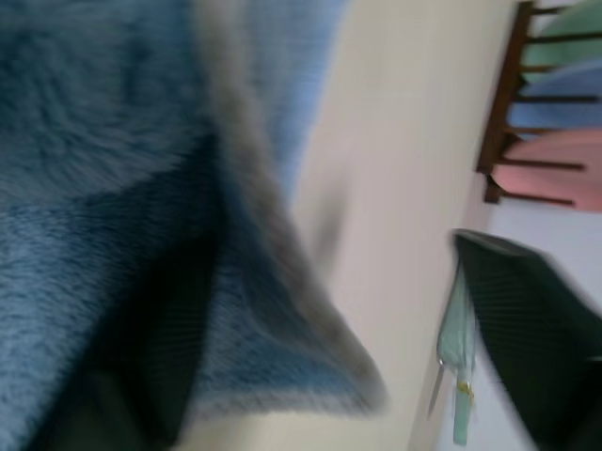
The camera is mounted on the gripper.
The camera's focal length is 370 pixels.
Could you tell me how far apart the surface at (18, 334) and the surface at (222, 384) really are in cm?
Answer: Looks like 4.7 centimeters.
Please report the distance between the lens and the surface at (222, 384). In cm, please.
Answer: Around 9.5 centimeters.
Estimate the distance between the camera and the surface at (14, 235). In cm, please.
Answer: Looks like 6.4 centimeters.
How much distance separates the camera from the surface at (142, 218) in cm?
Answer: It's about 7.9 centimeters away.
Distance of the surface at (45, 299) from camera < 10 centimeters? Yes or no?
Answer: Yes.
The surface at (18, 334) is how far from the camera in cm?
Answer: Maybe 6.6 centimeters.
